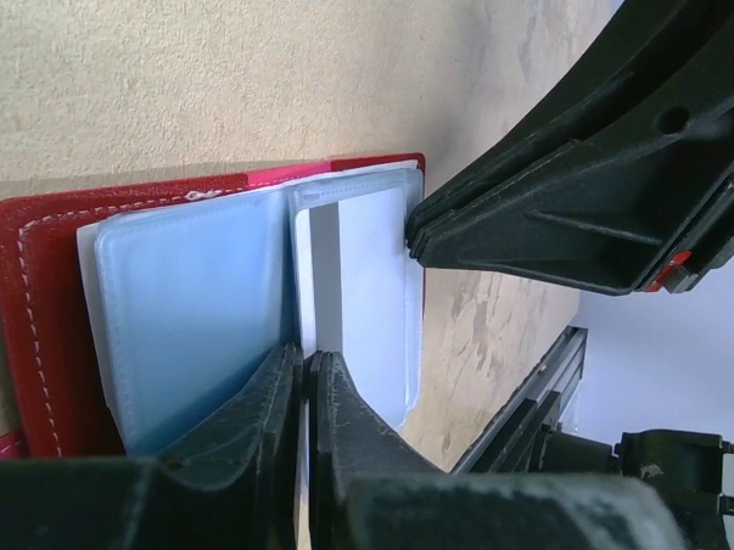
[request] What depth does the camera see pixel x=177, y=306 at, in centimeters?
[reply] 10.8 cm
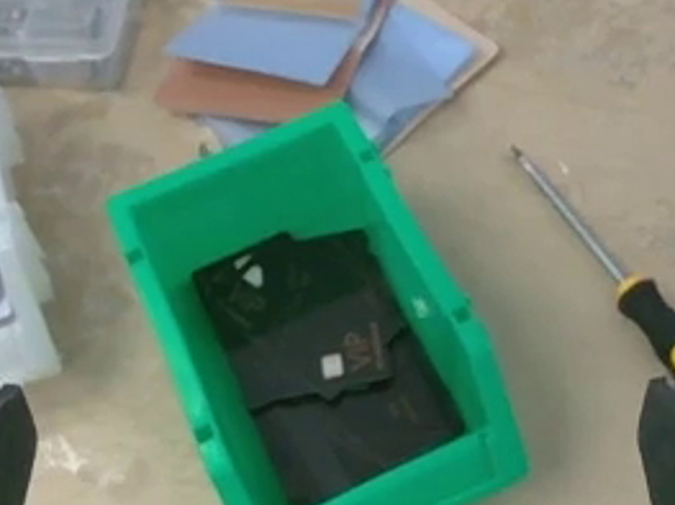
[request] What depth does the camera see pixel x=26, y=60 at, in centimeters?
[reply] 61.0 cm
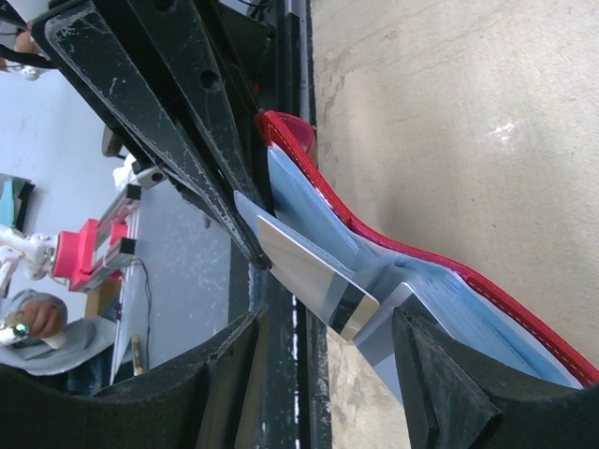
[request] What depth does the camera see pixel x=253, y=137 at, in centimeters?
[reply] 19.1 cm
